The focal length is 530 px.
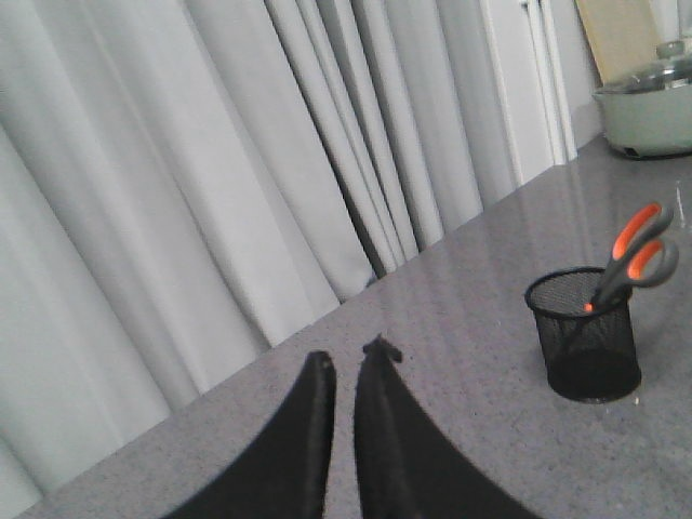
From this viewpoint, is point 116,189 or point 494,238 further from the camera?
point 494,238

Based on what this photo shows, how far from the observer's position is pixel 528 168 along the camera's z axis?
1.086 m

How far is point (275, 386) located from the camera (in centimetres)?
65.3

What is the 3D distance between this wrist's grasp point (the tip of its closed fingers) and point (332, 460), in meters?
0.433

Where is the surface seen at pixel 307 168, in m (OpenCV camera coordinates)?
(-0.059, -0.105, 0.796)

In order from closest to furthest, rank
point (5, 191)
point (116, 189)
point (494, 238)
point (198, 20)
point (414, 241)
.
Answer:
point (5, 191)
point (116, 189)
point (198, 20)
point (494, 238)
point (414, 241)

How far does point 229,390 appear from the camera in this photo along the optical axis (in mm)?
674

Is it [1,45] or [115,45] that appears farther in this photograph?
[115,45]

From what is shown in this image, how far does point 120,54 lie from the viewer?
61.4cm

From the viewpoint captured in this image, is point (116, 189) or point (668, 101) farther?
point (668, 101)

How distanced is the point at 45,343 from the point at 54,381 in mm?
46

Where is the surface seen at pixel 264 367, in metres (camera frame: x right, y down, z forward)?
(-0.108, 0.170, 0.703)

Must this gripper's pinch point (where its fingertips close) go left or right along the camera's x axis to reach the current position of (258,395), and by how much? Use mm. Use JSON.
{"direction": "left", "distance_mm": 106}

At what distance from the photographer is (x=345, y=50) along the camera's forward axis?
804mm

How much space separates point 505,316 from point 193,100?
0.463 m

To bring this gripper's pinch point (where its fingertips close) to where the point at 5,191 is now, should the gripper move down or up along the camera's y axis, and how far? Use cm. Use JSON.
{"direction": "up", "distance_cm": 7.9}

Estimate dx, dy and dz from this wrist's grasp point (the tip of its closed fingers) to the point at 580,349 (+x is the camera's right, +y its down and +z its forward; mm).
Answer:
(204, 64, 352)

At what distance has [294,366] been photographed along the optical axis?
0.685m

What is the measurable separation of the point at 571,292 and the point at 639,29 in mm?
952

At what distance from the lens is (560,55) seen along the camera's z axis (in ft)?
3.585

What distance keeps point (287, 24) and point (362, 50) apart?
15.6cm

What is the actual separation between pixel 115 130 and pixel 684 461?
0.628m

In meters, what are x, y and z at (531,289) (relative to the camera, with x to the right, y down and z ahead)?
(0.177, 0.049, 0.513)

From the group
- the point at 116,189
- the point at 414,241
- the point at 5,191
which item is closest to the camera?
the point at 5,191

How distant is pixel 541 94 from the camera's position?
1075 millimetres

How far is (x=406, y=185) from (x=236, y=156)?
35.1cm

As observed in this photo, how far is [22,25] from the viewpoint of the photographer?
1.815 feet
